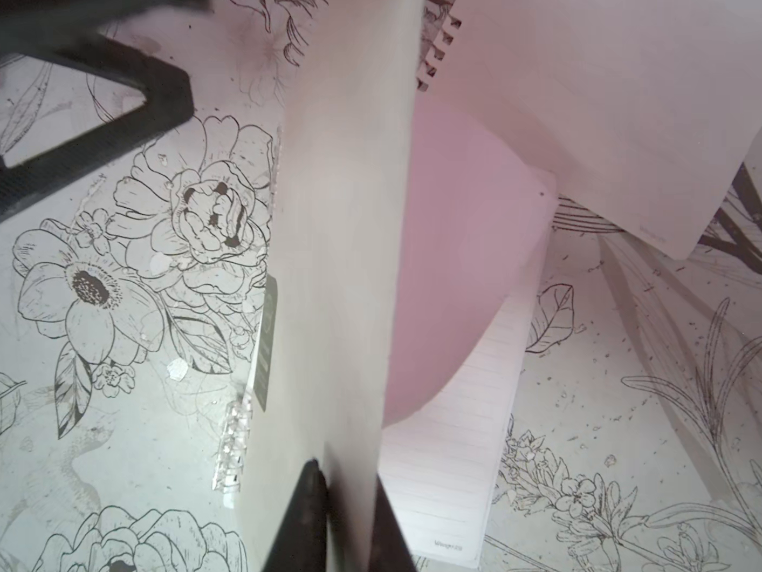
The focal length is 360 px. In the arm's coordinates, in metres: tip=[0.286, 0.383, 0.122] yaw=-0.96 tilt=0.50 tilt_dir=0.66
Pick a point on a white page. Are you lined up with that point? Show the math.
White page: pixel (624, 63)
Where the gripper would land: (339, 482)
Error right in the picture: about 0.154 m
Error up in the picture: about 0.166 m
Picture right, in the arm's axes = (cos(yaw), sin(yaw)) = (cos(-0.96), sin(-0.96)) = (0.574, -0.819)
Picture up, in the arm's axes = (-sin(yaw), cos(yaw)) = (0.819, 0.574)
Move = error right * picture right + error up * picture up = 0.154 * (0.574, -0.819) + 0.166 * (0.819, 0.574) = (0.224, -0.031) m
Target = tip + move = (0.286, 0.383) + (0.224, -0.031) = (0.510, 0.352) m
Length of the move = sqrt(0.224^2 + (-0.031)^2) = 0.226 m
Lined up (within 0.02 m)? 0.226 >= 0.02, so no
